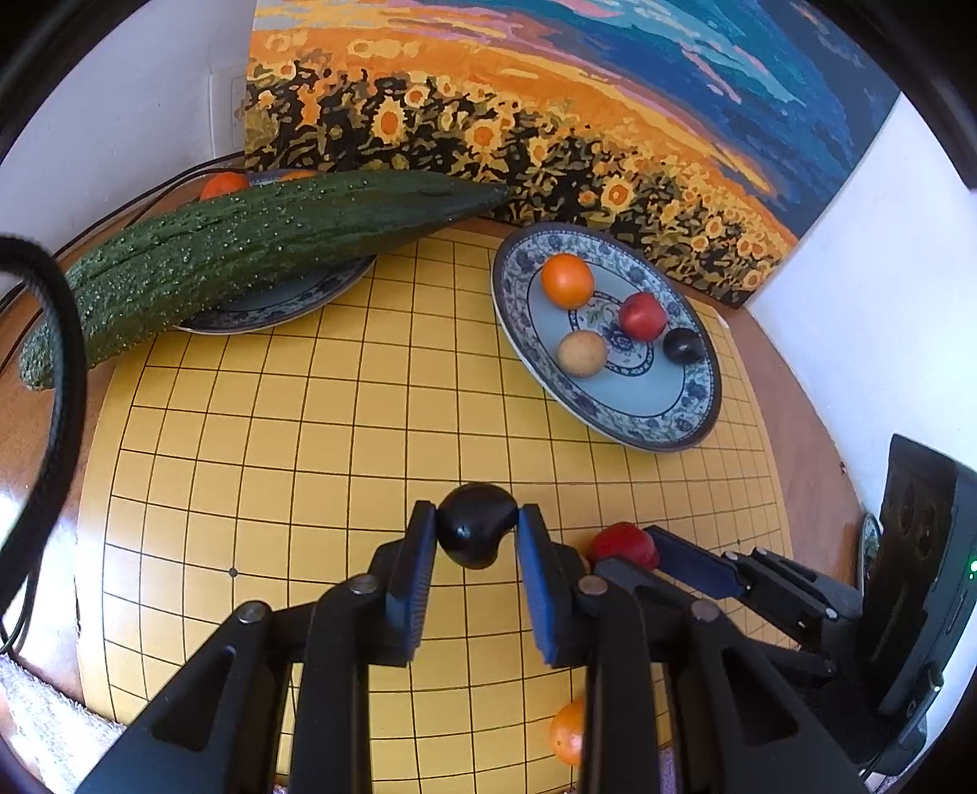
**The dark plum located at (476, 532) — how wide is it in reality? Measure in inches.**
0.9 in

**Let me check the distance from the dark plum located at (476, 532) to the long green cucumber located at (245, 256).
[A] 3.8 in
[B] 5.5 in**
B

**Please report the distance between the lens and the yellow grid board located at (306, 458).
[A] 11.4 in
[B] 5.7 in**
B

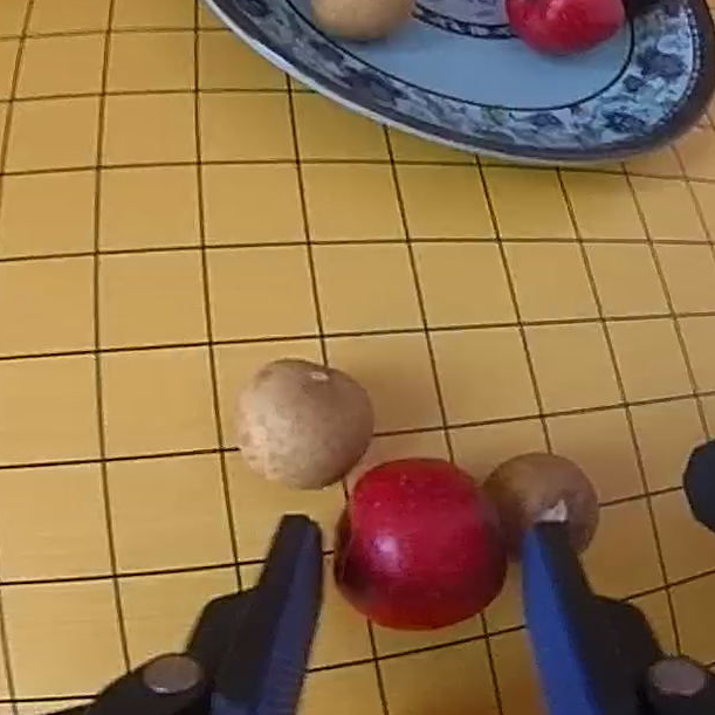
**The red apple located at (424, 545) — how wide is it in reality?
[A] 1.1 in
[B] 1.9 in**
A

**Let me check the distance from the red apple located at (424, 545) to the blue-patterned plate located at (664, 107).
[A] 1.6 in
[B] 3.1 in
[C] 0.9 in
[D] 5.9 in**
D

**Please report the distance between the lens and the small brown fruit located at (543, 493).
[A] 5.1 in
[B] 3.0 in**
A

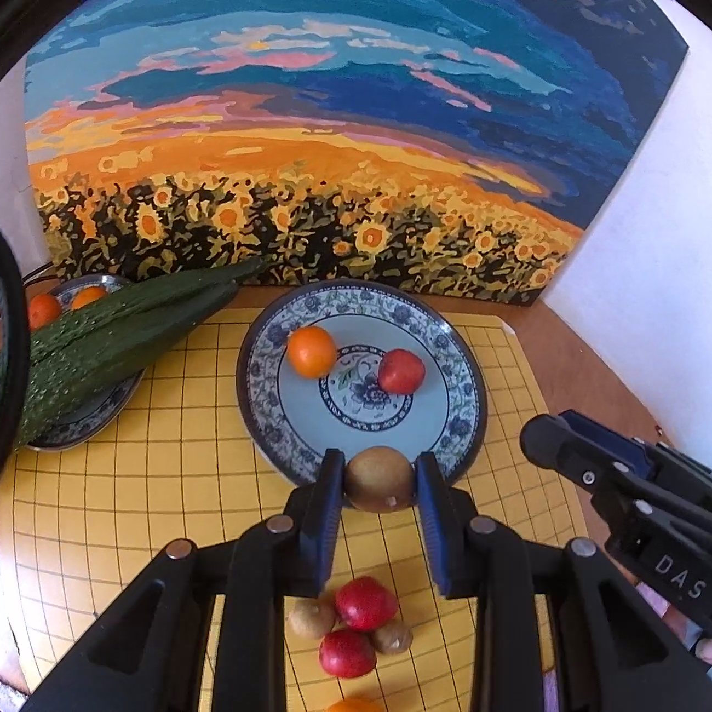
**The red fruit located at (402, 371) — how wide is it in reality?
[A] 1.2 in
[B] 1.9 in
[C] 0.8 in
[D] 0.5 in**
A

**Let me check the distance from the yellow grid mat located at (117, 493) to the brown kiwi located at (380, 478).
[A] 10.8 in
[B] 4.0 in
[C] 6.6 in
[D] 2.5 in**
C

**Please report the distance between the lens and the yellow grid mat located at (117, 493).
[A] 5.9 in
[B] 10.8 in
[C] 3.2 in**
A

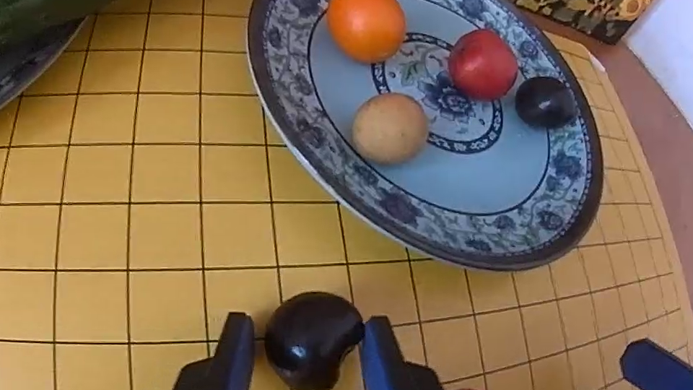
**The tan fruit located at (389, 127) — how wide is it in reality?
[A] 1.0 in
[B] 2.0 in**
A

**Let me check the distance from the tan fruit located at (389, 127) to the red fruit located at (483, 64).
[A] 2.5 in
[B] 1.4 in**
A

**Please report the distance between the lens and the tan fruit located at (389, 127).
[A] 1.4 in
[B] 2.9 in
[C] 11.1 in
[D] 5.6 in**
D

